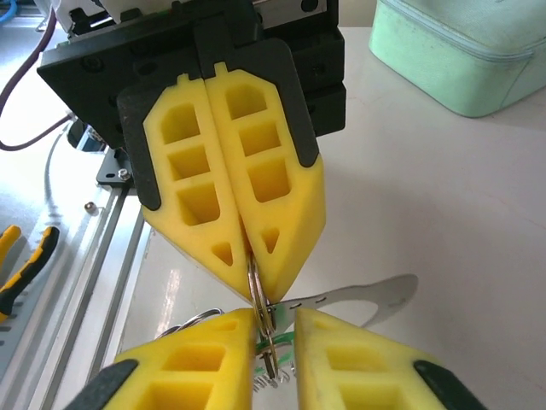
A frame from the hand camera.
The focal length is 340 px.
When shrinking the frame from the left edge only, which survives the crop longest, the mint-green pouch at [461, 52] or the flat silvery charm at [358, 297]? The mint-green pouch.
In the camera image, if the gripper moves a little to the right, is it moving away from or toward the mint-green pouch at [461, 52]? Toward.
